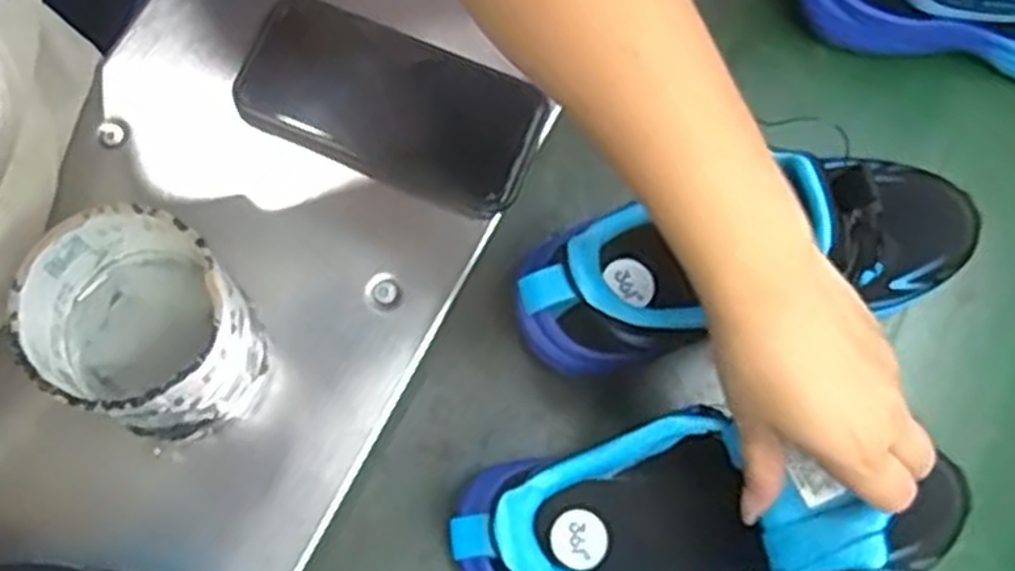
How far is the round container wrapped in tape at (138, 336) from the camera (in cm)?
42.3
